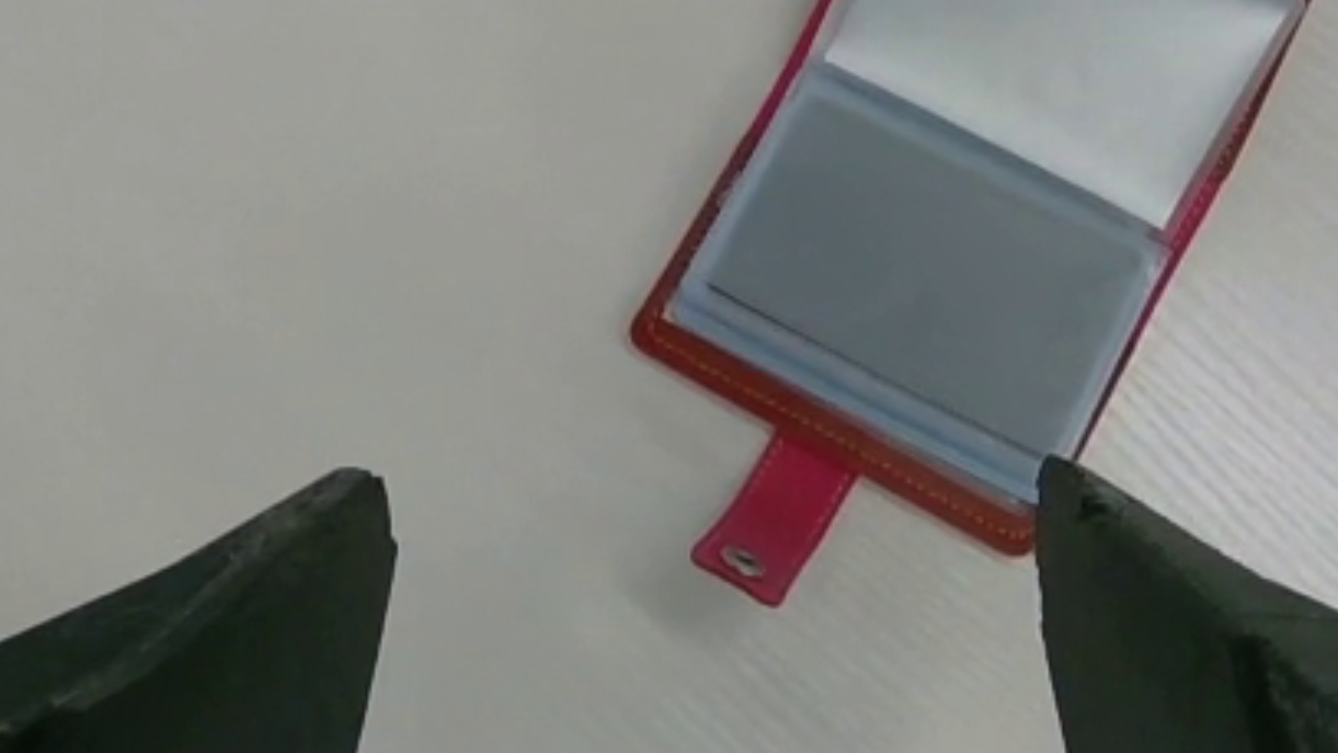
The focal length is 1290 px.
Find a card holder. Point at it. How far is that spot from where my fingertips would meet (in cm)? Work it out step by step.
Where the fingertips would meet: at (705, 500), depth ~ 14.9 cm
Card holder: at (918, 274), depth ~ 29.2 cm
Ahead = object depth - fingertip depth = 29.2 - 14.9 = 14.3 cm
Right of the fingertips ~ 4.9 cm
Down from the fingertips ~ -3.3 cm
Distance = sqrt(ahead**2 + right**2 + down**2) = sqrt(14.3**2 + 4.9**2 + (-3.3)**2) = 15.5 cm
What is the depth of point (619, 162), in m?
0.312
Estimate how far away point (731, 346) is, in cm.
29.5
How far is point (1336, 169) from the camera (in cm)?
30.8
